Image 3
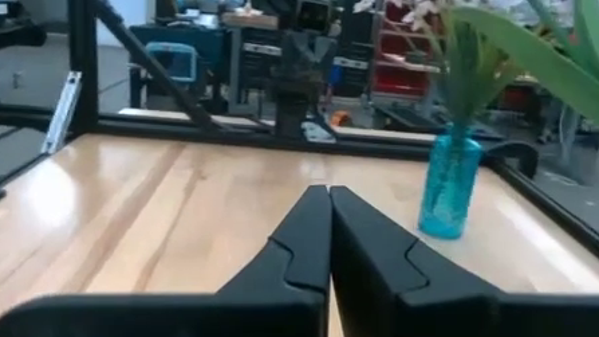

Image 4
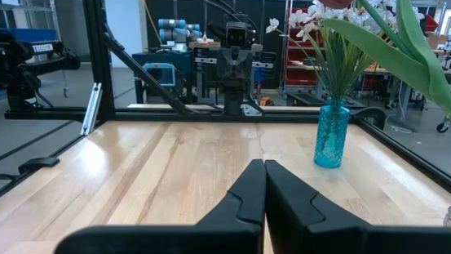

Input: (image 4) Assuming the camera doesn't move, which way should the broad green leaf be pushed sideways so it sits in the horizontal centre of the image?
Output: Left
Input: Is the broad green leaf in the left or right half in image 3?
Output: Right
